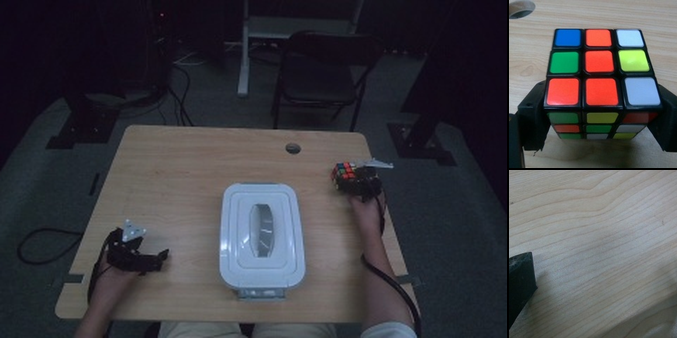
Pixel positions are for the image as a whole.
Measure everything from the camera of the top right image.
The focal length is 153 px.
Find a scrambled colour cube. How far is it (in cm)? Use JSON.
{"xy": [600, 80], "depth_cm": 7.0}
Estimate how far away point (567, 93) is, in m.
0.067
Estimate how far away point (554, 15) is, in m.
0.209
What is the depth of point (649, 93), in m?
0.067
